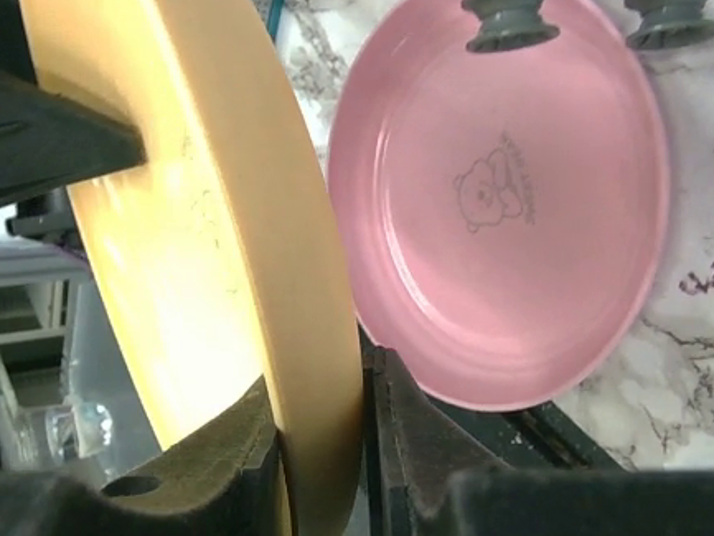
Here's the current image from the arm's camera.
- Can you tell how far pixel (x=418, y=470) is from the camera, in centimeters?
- 8 centimeters.
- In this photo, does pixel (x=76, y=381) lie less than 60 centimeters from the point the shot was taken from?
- No.
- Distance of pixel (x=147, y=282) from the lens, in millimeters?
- 246 millimeters.
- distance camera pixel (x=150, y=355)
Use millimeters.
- 248 millimeters.
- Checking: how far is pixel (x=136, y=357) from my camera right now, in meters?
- 0.25 meters.
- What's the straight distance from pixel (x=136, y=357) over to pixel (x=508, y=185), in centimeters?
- 18 centimeters.
